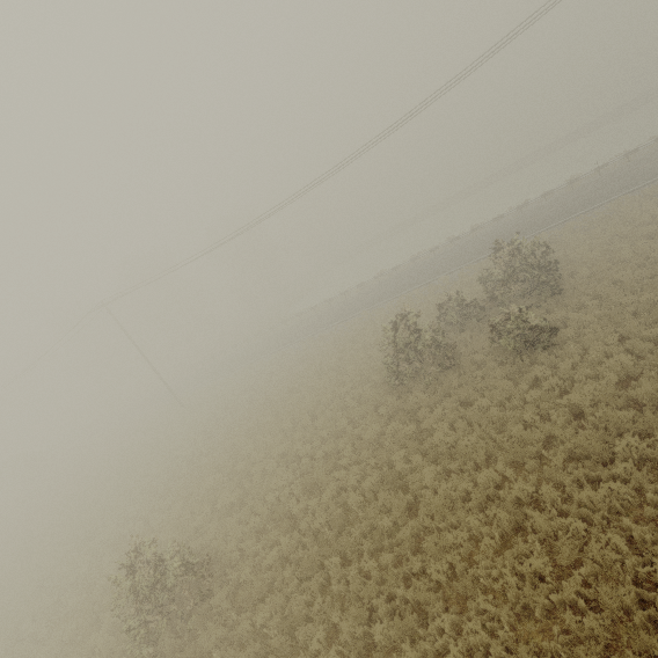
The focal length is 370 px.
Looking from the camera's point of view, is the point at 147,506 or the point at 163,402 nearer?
the point at 147,506

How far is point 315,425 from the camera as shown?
18850mm

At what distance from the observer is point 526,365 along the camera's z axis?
47.8 feet

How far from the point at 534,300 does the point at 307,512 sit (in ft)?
47.8

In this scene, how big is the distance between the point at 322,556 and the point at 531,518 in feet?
19.1

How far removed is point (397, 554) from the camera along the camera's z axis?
1029cm

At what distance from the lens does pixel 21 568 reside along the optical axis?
22.0m

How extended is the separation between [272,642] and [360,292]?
31890mm

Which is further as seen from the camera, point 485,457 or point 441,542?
point 485,457

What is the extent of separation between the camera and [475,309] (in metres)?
19.0

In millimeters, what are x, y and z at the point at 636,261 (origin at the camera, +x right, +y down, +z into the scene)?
(13586, -3017, 16861)

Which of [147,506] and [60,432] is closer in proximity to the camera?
[147,506]

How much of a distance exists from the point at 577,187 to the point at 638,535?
32534mm

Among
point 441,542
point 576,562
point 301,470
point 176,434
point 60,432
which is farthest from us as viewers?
point 60,432

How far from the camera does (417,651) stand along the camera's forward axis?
8026 millimetres

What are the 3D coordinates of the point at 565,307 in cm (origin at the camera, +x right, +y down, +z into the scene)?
(1002, -92, 1607)

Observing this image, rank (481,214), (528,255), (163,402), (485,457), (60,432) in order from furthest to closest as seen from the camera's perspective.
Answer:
(60,432) > (481,214) > (163,402) > (528,255) > (485,457)

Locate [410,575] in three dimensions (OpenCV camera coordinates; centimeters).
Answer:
(206, 627, 957)

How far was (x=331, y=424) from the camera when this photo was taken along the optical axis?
1783 cm
